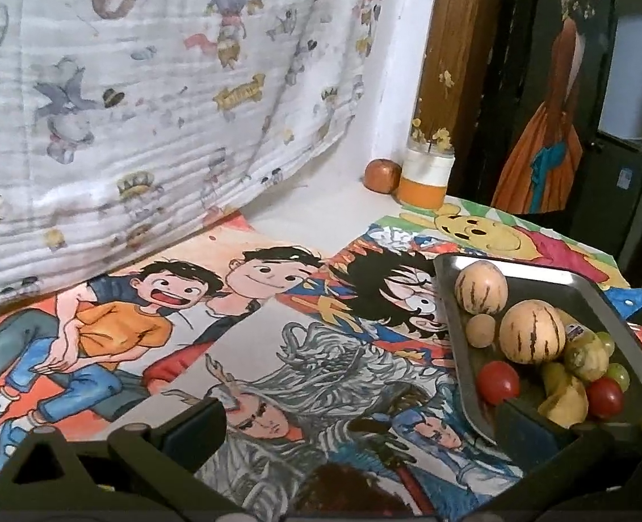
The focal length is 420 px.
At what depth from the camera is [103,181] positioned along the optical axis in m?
0.284

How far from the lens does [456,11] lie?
628mm

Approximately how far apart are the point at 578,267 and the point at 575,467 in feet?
1.898

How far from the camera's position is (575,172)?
1.318 m

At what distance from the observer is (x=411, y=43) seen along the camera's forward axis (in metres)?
0.690

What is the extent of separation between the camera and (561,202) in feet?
4.321

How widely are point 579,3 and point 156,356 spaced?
1382 millimetres

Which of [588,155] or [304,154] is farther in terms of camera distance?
[588,155]

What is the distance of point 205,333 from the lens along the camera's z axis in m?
0.295

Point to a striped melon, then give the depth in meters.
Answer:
(532,332), 0.278 meters

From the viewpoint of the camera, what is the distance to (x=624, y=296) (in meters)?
0.420

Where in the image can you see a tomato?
[498, 383]

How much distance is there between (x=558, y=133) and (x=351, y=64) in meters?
0.886

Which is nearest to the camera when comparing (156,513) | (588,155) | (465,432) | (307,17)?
(156,513)

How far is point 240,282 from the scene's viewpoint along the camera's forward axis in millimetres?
376

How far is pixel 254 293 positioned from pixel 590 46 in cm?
137.0

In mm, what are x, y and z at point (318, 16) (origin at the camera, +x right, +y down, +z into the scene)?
(-9, -312, 471)

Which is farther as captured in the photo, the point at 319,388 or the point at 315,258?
the point at 315,258

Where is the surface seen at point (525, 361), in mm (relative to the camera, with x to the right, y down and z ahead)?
(153, 74, 283)
